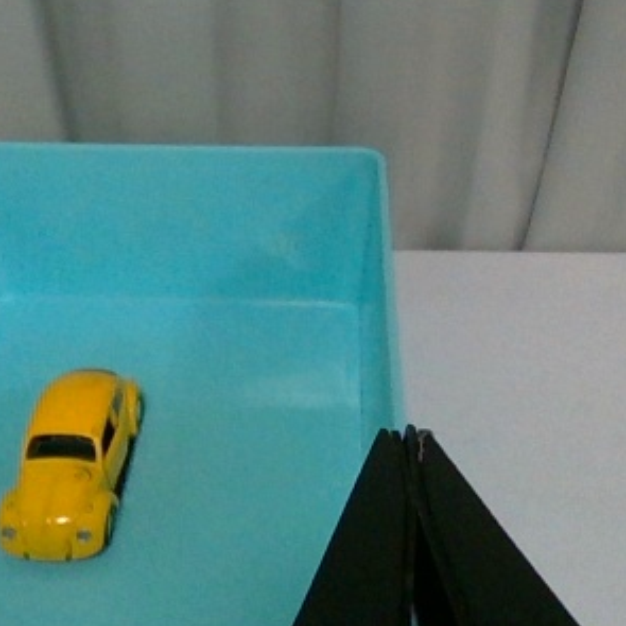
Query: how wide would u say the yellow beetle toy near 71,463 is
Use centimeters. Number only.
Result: 4.4
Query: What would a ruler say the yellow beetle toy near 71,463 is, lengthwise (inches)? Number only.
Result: 3.4
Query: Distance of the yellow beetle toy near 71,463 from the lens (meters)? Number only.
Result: 0.358
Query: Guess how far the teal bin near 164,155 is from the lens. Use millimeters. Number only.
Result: 457
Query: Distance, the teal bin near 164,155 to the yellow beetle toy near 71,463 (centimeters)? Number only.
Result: 17.4
